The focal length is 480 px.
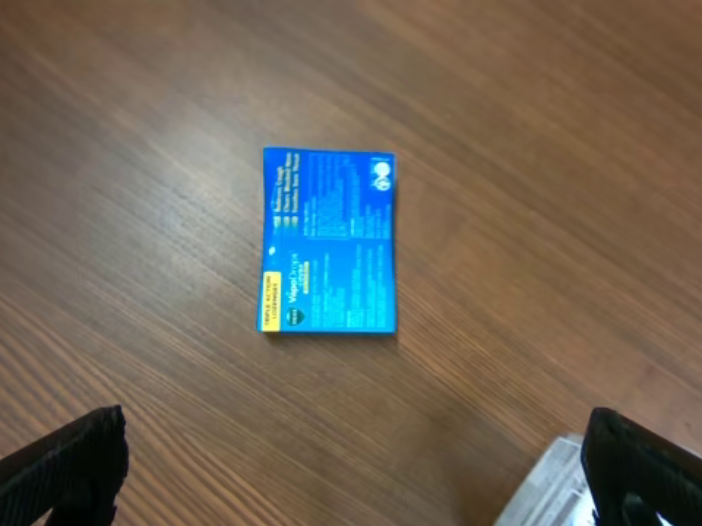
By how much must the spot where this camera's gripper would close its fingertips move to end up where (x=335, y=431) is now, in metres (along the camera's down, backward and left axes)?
(0.072, -0.202, 0.010)

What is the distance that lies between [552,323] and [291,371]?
0.178 meters

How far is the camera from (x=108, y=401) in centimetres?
28.7

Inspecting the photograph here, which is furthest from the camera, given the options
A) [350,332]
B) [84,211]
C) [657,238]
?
[657,238]

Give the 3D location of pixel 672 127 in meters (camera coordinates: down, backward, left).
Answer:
(-0.103, -0.355, -0.245)

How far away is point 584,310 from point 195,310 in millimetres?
261

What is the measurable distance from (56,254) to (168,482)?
15.7 centimetres

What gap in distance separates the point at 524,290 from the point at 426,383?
9.3 centimetres

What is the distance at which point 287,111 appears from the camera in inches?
12.88

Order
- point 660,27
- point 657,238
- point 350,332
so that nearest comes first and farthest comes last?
point 350,332 → point 657,238 → point 660,27

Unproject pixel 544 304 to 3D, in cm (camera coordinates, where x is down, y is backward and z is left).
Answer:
(2.9, -32.3, -13.3)

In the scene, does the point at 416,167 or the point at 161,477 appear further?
the point at 416,167

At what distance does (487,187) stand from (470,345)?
0.111m

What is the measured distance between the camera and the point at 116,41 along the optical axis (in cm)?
32.3

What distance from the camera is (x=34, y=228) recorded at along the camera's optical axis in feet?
0.980

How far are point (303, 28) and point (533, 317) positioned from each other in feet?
0.850

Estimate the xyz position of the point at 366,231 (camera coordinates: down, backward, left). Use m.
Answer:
(-0.019, -0.288, -0.009)

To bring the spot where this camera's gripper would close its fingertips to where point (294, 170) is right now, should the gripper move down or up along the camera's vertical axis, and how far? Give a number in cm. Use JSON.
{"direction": "up", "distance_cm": 9.0}

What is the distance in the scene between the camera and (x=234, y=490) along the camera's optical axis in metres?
0.286

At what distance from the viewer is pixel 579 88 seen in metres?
0.352

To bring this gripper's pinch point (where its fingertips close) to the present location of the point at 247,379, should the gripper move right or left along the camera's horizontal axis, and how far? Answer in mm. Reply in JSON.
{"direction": "left", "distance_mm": 65}

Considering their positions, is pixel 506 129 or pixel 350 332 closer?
pixel 350 332

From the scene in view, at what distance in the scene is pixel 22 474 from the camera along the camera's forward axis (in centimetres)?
6.8

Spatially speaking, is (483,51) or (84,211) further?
(483,51)

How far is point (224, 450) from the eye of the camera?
0.950ft

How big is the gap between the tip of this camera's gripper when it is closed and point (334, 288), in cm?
18.6

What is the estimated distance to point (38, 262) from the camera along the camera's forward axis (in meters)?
0.296
